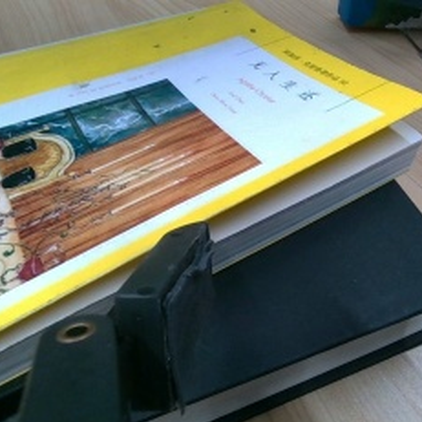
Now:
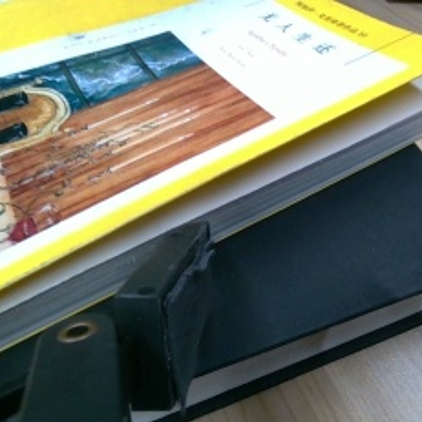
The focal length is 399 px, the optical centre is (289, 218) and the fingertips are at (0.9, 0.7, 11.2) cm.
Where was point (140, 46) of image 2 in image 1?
[139, 94]
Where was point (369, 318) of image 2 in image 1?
[354, 346]
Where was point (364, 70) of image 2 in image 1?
[344, 116]
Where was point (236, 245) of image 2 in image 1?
[227, 279]
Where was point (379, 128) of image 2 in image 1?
[359, 169]
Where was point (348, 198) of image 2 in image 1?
[331, 233]
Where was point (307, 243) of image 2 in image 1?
[294, 276]
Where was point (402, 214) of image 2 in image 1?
[382, 247]
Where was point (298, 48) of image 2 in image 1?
[285, 95]
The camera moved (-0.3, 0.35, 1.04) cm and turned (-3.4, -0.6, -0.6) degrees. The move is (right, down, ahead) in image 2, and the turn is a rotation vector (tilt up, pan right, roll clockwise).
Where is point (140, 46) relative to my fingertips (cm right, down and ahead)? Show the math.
Same point in image 1: (139, 94)
Lens distortion: small
Corrected for the turn = (139, 94) rotated by (3.4, 0.6, 0.6) degrees = (142, 66)
Disparity in y = 66 − 46 = 20 px
Pixels from centre = 66 − 218 = -152 px
Depth = (focal length × move down − pixels from centre × move ahead) ÷ disparity = (399 × 0.35 − (-152) × 1.04) ÷ 20 = (139.65 − (-158.08)) ÷ 20 = 297.73 ÷ 20 = 14.9 cm
Right of the camera = (x − centre x) × depth ÷ focal length = (140 − 289) × 14.9 ÷ 399 = -5.6 cm
Down from the camera = (y − centre y) × depth ÷ focal length = (46 − 218) × 14.9 ÷ 399 = -6.4 cm
From the fingertips = (right, down, depth) − fingertips = (-5.6, -6.4, 14.9) − (0.9, 0.7, 11.2) = (-6.5, -7.1, 3.7) cm
Between the fingers? no
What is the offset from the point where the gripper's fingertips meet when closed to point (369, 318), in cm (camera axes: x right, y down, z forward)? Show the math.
Same point in image 1: (354, 346)
Lens distortion: small
Corrected for the turn = (354, 346) rotated by (3.4, 0.6, 0.6) degrees = (356, 321)
Disparity in x = 356 − 369 = -13 px
Pixels from centre = 356 − 289 = 67 px
Depth = (focal length × move right − pixels from centre × move ahead) ÷ disparity = (399 × (-0.3) − 67 × 1.04) ÷ (-13) = (-119.7 − 69.68) ÷ (-13) = -189.38 ÷ (-13) = 14.6 cm
Right of the camera = (x − centre x) × depth ÷ focal length = (369 − 289) × 14.6 ÷ 399 = 2.9 cm
Down from the camera = (y − centre y) × depth ÷ focal length = (318 − 218) × 14.6 ÷ 399 = 3.7 cm
From the fingertips = (right, down, depth) − fingertips = (2.9, 3.7, 14.6) − (0.9, 0.7, 11.2) = (2.0, 3.0, 3.4) cm
Between the fingers? no
